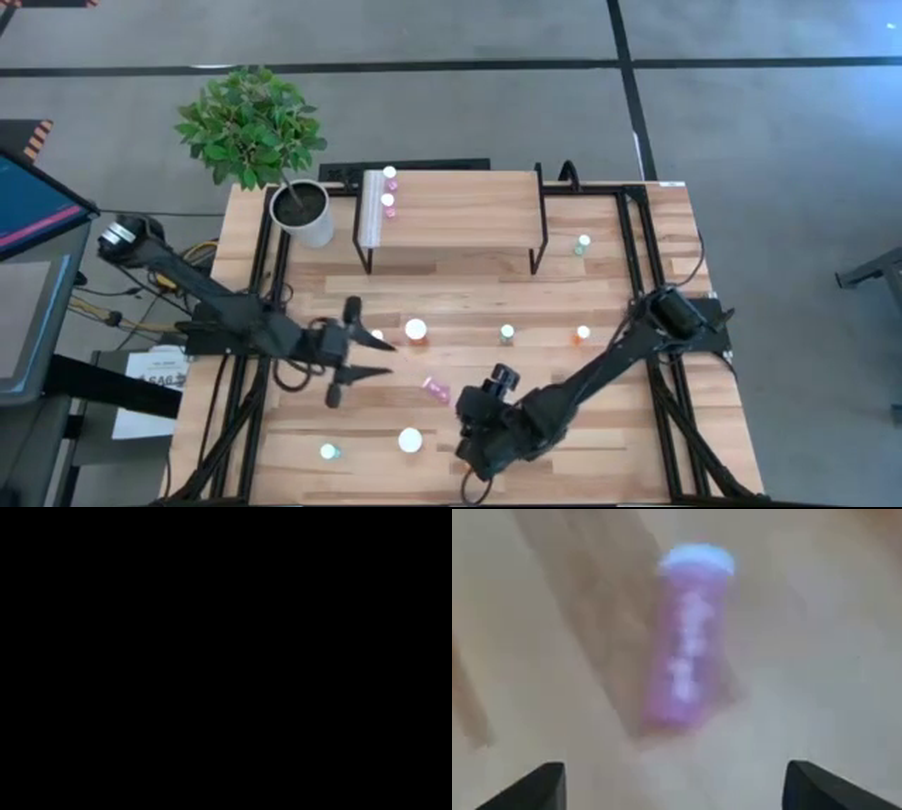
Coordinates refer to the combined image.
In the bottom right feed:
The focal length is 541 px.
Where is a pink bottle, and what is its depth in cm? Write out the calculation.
Location: (686, 640)
Opposite edges: (679, 730), (698, 544)
Size in the image = √((698 - 679)² + (730 - 544)²) = 187 px
Real size ≈ 7.5 cm
Depth = focal length × real size / size in the image = 541 × 7.5 / 187 = 21.7 cm
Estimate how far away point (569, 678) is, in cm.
20.2
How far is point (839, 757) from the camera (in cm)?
19.7
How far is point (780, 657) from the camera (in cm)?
20.9
